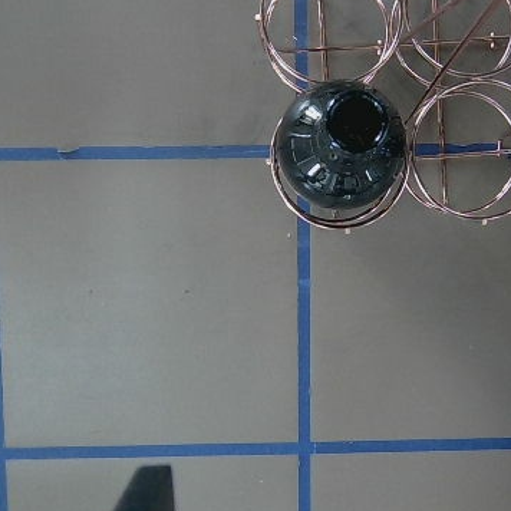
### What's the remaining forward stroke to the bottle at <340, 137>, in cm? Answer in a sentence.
Moving straight along its axis, the tool tip reaches the level of the bottle at <340, 137> after 11.4 cm.

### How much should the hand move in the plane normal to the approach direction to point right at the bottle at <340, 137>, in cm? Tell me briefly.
Move 0.5 cm left and 8.6 cm up.

